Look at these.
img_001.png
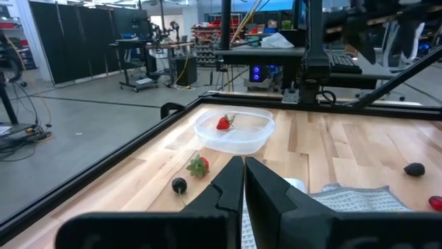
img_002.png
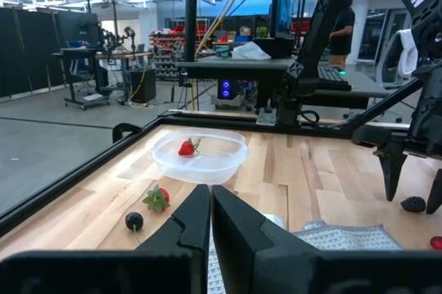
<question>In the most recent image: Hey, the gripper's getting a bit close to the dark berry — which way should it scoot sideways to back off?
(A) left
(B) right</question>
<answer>A</answer>
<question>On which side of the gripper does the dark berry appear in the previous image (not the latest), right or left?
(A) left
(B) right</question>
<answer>B</answer>
